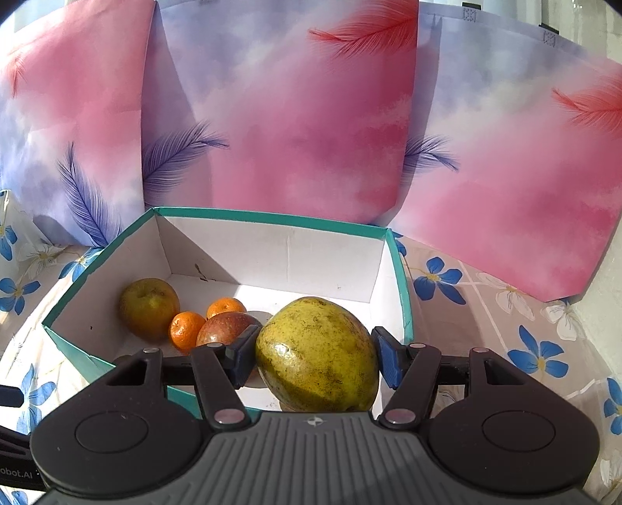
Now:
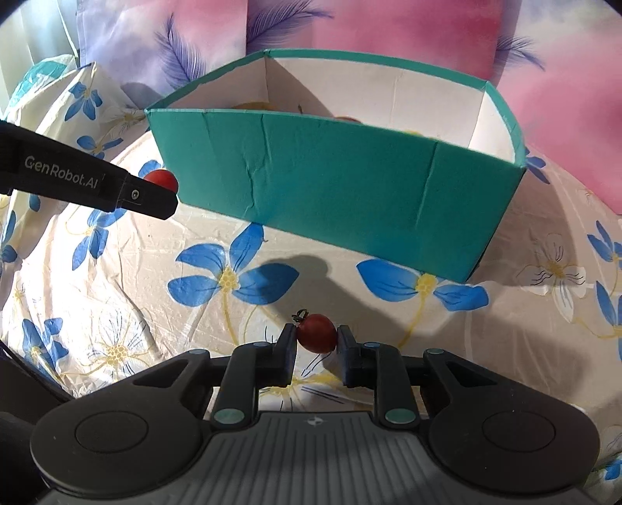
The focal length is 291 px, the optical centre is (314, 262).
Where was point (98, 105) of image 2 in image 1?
[13, 242]
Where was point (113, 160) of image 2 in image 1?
[33, 313]
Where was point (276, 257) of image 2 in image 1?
hidden
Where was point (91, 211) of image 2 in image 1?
[22, 379]
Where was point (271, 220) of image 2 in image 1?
hidden
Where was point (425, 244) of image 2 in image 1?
hidden
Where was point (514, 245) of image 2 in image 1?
hidden
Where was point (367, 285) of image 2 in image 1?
hidden
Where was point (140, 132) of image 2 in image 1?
[55, 276]
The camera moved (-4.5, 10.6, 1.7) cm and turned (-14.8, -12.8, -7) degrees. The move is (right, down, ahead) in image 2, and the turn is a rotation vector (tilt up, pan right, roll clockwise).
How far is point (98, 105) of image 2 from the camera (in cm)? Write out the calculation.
Match in image 1: (13, 242)
Lens distortion: too large to triangulate
Depth by eye ≈ 36.7 cm
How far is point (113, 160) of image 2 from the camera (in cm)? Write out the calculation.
Match in image 1: (33, 313)
Lens distortion: too large to triangulate
Depth by eye ≈ 35.6 cm
